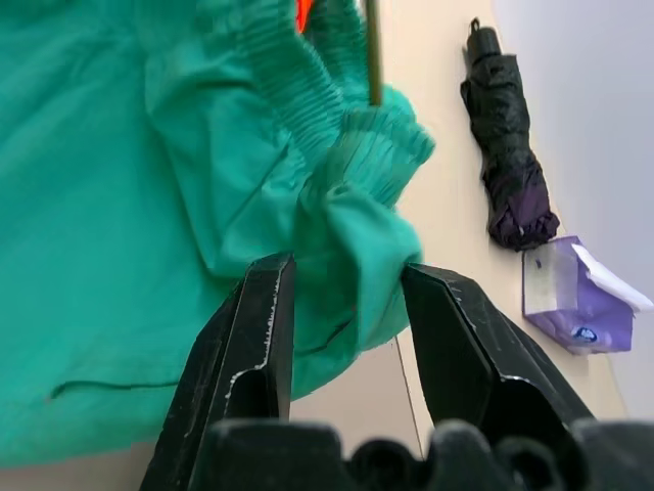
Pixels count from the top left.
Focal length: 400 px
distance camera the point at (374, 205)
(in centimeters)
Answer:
10.3 cm from the camera.
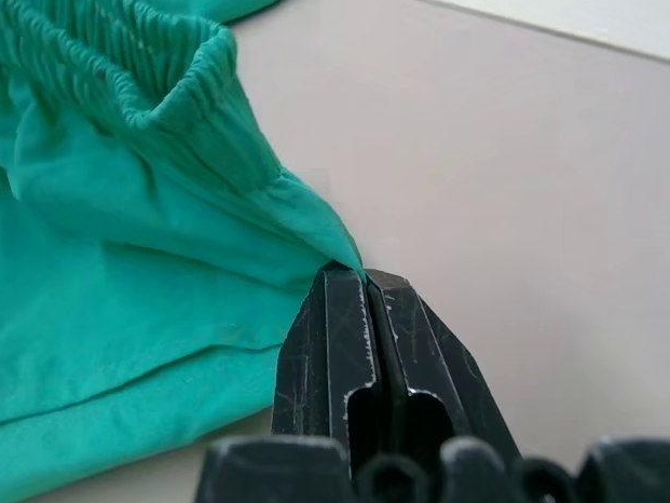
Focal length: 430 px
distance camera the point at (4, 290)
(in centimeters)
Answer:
14.4 cm from the camera.
